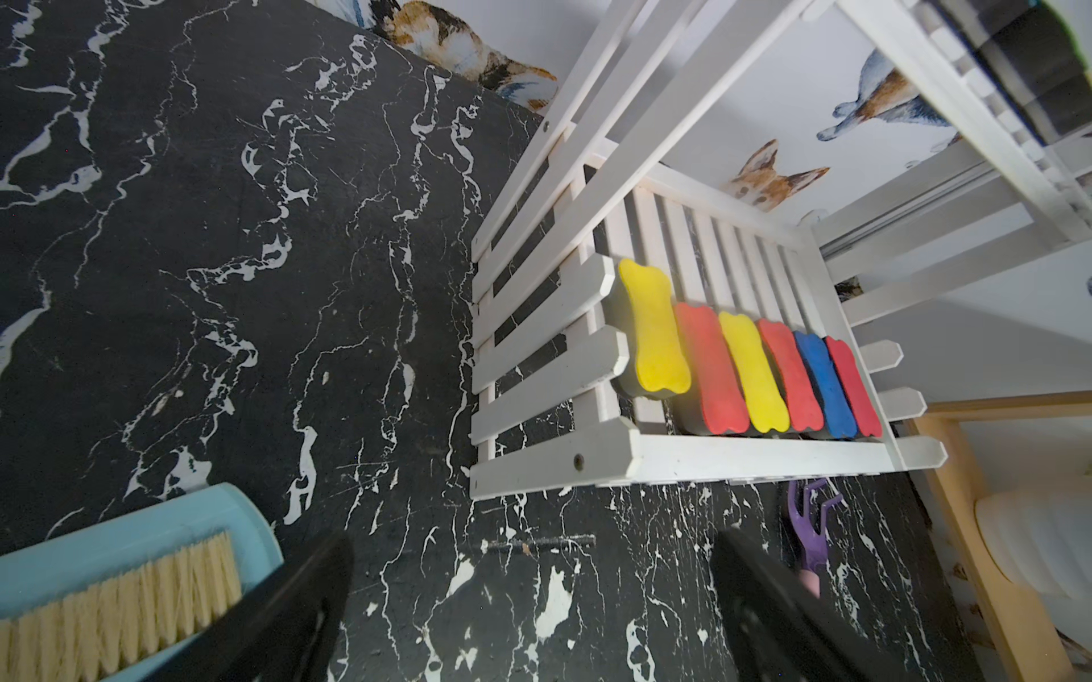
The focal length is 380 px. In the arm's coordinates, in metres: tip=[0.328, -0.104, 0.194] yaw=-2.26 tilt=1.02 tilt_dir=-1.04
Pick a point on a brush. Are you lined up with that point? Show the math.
Brush: at (96, 631)
Where the gripper would land, going straight down: (392, 541)
Gap right in the image ~ -0.122 m
Gap up in the image ~ -0.032 m
Image right, in the arm's axes = (cos(yaw), sin(yaw)) = (cos(-2.26), sin(-2.26)) = (-0.636, -0.772)
Image up, in the arm's axes = (-sin(yaw), cos(yaw)) = (0.772, -0.636)
Move = gap right * image right + gap up * image up = -0.122 * (-0.636, -0.772) + (-0.032) * (0.772, -0.636) = (0.053, 0.115) m
Target = tip + move = (0.328, -0.104) + (0.053, 0.115) = (0.381, 0.011) m
Distance to move = sqrt(0.053**2 + 0.115**2) = 0.127 m
Lined up (within 0.02 m)? 0.127 >= 0.02, so no
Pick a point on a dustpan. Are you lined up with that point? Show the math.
Dustpan: at (85, 560)
Where the gripper would land, going straight down: (392, 541)
Gap right in the image ~ -0.137 m
Gap up in the image ~ -0.007 m
Image right, in the arm's axes = (cos(yaw), sin(yaw)) = (cos(-2.26), sin(-2.26)) = (-0.636, -0.772)
Image up, in the arm's axes = (-sin(yaw), cos(yaw)) = (0.772, -0.636)
Move = gap right * image right + gap up * image up = -0.137 * (-0.636, -0.772) + (-0.007) * (0.772, -0.636) = (0.082, 0.110) m
Target = tip + move = (0.328, -0.104) + (0.082, 0.110) = (0.410, 0.006) m
Distance to move = sqrt(0.082**2 + 0.110**2) = 0.137 m
Lined up (within 0.02 m)? 0.137 >= 0.02, so no
